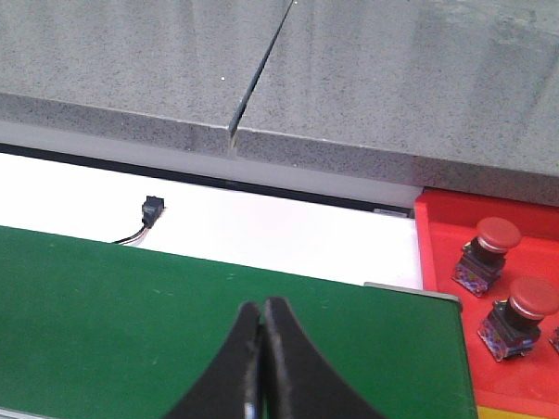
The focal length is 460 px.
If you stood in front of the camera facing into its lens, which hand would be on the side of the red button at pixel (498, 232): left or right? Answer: Left
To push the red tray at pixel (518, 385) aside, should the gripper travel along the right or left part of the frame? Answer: Right
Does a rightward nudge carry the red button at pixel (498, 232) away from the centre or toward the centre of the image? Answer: Away from the centre
